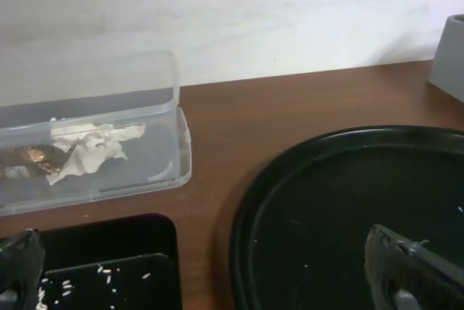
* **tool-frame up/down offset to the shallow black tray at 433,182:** down by 12.9 cm
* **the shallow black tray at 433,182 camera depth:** 34.3 cm
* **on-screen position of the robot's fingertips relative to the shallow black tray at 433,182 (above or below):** below
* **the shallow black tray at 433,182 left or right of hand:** right
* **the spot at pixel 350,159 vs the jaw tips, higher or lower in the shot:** higher
